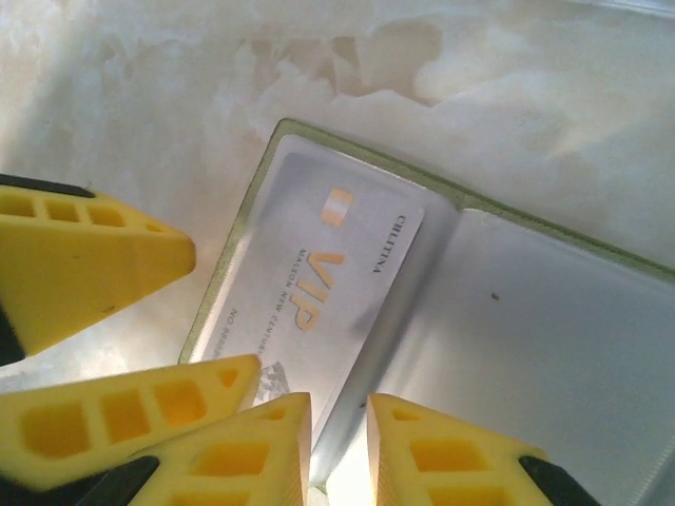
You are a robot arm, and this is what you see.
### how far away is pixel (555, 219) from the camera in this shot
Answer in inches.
4.4 in.

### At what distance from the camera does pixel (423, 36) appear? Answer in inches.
5.2 in.

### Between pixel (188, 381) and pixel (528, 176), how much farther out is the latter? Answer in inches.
0.8 in.

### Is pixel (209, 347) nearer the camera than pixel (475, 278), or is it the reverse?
Pixel (475, 278).

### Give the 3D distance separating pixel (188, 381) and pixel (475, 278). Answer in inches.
3.0 in.

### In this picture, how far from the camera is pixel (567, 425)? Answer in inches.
3.9 in.

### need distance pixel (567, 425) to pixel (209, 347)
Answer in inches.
4.6 in.

